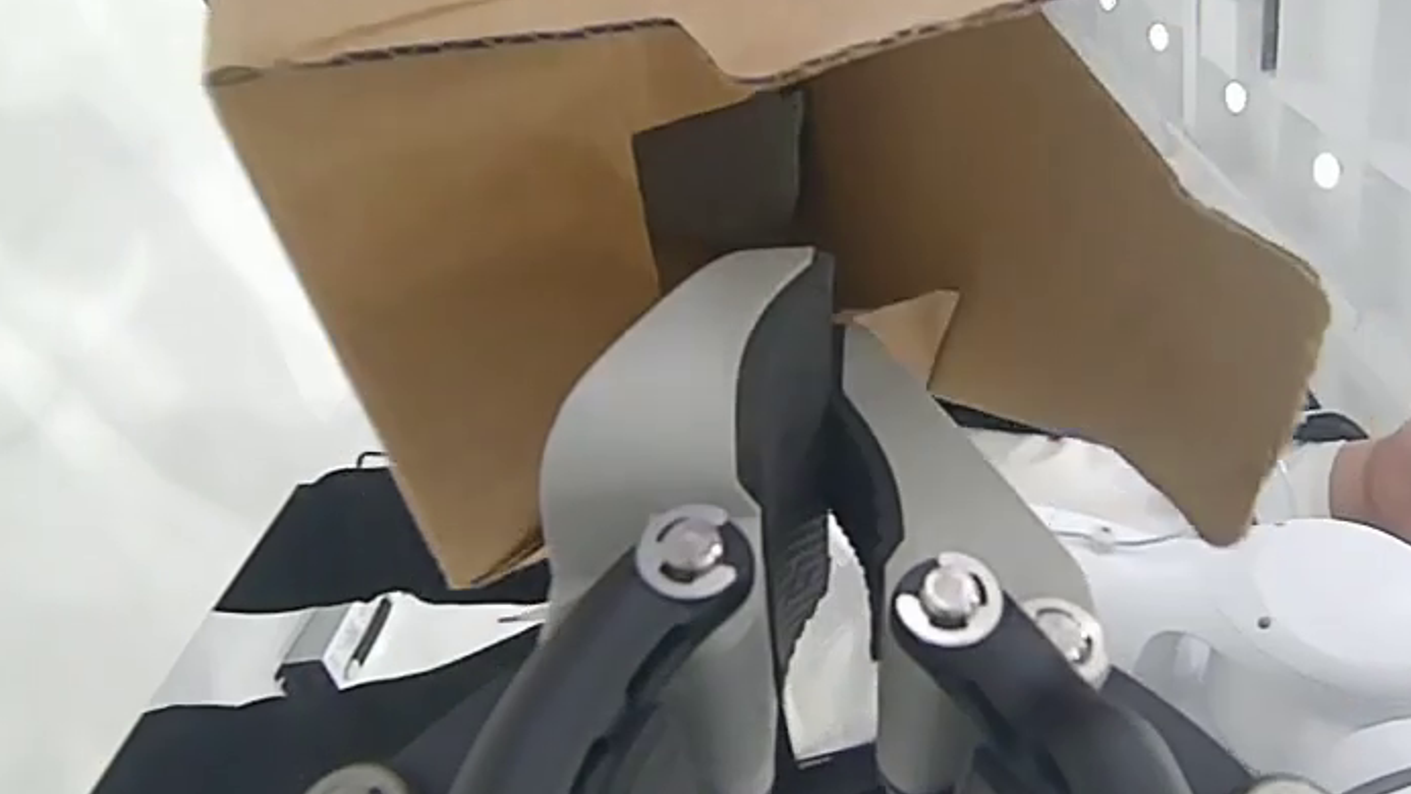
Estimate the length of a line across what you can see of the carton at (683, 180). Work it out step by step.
Physical span ≈ 9.7 cm
Endpoints: (264, 210), (1154, 148)
Span in the image = √((1154 − 264)² + (210 − 148)²) = 892 px
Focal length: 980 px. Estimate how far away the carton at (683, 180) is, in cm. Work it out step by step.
Distance from the camera = focal length × physical span / span in the image = 980 × 9.7 / 892 = 10.7 cm
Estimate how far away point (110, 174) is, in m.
0.44
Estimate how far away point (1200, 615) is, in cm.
44.6
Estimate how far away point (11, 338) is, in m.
0.38
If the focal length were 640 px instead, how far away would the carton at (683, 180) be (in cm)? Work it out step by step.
Distance from the camera = focal length × physical span / span in the image = 640 × 9.7 / 892 = 7.0 cm
